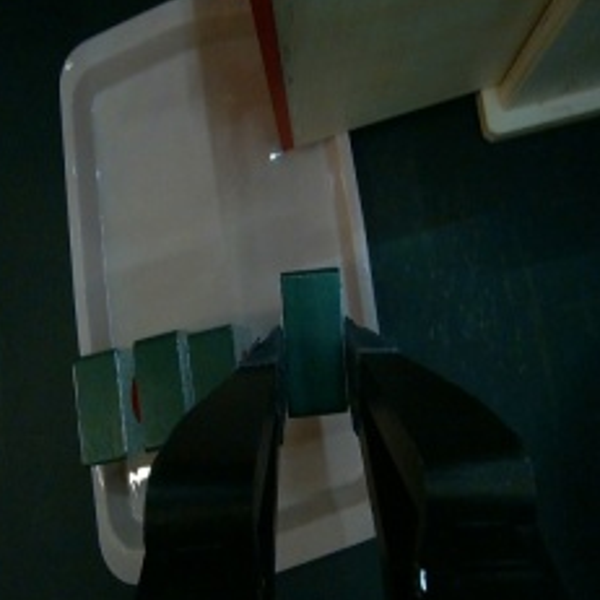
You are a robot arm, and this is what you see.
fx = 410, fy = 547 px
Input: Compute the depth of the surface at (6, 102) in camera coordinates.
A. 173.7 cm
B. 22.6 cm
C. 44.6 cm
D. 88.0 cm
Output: B.
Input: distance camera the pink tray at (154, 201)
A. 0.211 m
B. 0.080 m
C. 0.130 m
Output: A.
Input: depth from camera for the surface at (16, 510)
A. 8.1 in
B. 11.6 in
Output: A.
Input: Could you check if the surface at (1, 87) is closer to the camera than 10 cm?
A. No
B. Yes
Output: A.
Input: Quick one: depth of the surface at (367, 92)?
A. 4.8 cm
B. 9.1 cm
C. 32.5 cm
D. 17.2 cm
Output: D.
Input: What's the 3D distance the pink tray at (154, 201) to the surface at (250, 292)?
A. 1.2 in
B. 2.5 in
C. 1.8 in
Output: B.
